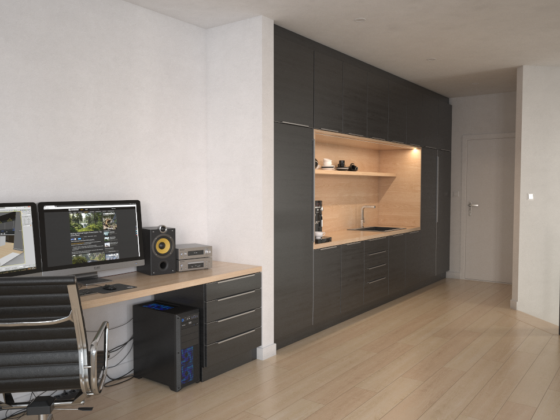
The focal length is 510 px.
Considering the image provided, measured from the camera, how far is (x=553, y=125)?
5702 millimetres

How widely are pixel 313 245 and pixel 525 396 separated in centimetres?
204

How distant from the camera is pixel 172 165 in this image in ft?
13.3

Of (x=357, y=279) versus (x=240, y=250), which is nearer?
(x=240, y=250)

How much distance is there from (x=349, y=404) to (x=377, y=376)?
0.54 m

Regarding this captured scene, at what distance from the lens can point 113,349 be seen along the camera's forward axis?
143 inches

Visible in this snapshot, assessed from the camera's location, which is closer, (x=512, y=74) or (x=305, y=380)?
(x=305, y=380)

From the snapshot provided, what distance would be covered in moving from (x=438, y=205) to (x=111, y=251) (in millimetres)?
5141

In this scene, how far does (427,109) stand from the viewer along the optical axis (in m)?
6.86

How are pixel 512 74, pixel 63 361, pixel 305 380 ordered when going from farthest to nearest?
pixel 512 74, pixel 305 380, pixel 63 361

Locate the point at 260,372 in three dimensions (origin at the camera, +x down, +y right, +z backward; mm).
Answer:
(1206, -144, -3794)

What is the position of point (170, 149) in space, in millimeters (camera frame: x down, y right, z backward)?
(-476, -859, -4038)

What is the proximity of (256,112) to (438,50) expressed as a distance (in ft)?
6.95

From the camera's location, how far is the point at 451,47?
4900 mm

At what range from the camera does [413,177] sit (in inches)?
267

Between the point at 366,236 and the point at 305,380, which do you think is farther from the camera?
the point at 366,236

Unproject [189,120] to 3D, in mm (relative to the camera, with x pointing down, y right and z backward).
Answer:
(-735, -740, -4192)

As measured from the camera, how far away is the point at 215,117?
4.29 meters

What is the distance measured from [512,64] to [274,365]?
4114 millimetres

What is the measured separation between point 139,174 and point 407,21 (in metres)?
2.43

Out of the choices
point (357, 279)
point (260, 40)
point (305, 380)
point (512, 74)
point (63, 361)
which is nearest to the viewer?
point (63, 361)

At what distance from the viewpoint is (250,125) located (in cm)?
407

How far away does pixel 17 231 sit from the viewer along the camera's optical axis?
296cm
